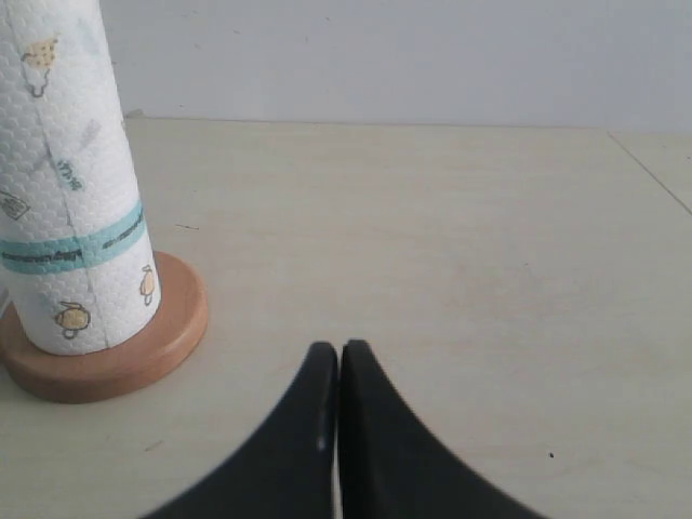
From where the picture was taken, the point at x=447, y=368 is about 0.344 m away.
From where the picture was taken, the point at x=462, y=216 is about 0.496 m away.
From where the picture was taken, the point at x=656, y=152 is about 0.628 m away.
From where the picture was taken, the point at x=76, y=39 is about 0.231 m away.
